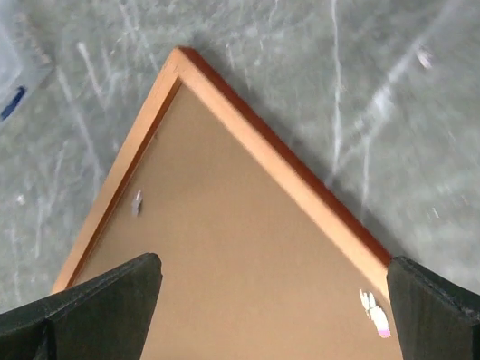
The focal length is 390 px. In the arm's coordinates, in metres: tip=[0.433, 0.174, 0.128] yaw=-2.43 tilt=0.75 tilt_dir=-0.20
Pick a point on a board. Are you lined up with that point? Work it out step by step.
Board: at (269, 359)
Spot straight below the gripper: (372, 194)
Offset right in the image ~ -0.077 m
Offset up in the image ~ -0.151 m
Image right, in the arm's axes = (cos(yaw), sin(yaw)) = (cos(-2.43), sin(-2.43)) = (-0.757, -0.653)
Image up, in the arm's axes = (-sin(yaw), cos(yaw)) = (0.653, -0.757)
Move = offset right * image right + offset up * image up = -0.077 * (-0.757, -0.653) + (-0.151) * (0.653, -0.757) = (-0.040, 0.165) m
Goal = tip + move = (0.433, 0.174) + (-0.040, 0.165) = (0.393, 0.339) m
Distance to move = sqrt((-0.040)**2 + 0.165**2) = 0.170 m
Lined up (within 0.02 m)? 0.170 >= 0.02, so no
